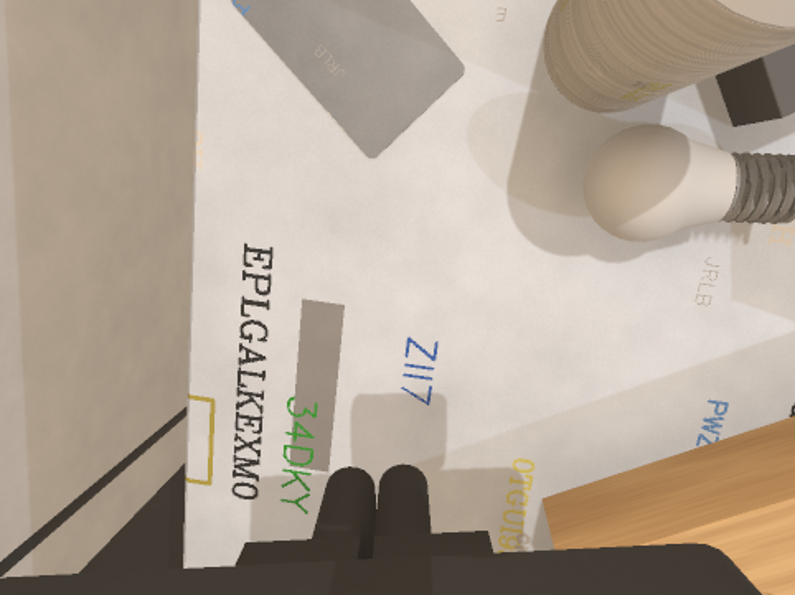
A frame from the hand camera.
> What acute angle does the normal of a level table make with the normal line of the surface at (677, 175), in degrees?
Around 15 deg.
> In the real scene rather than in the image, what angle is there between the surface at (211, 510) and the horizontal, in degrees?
Around 0 deg.
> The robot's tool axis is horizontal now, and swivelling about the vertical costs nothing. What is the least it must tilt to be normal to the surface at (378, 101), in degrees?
Around 90 deg.
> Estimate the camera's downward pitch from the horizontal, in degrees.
Around 76 deg.
